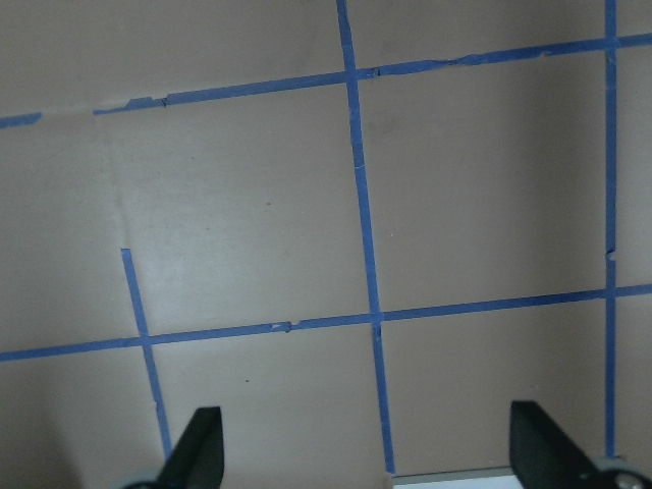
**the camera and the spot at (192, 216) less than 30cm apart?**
No.

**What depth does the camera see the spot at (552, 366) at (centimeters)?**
49.7

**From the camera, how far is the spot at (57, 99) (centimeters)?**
45.3

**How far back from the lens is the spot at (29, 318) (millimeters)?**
502

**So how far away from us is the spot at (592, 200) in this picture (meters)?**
0.459

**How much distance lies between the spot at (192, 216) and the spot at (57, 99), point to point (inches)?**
6.6

